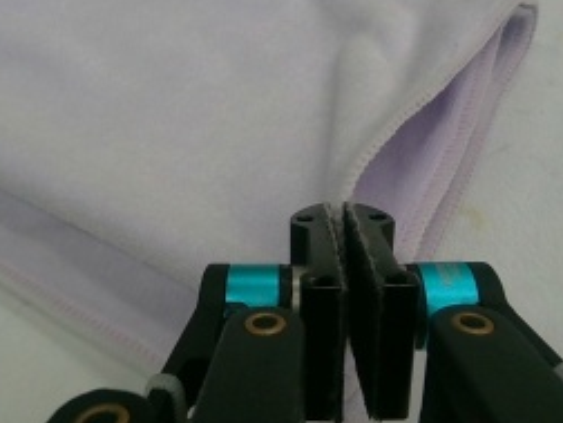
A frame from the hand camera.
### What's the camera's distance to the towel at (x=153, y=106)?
about 0.20 metres

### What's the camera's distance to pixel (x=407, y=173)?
about 0.17 metres

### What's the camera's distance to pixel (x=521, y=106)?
about 0.19 metres

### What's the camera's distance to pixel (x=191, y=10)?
about 0.24 metres

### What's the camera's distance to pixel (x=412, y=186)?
about 0.16 metres

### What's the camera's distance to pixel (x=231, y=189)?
about 0.17 metres

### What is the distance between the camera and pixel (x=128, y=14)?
about 0.24 metres

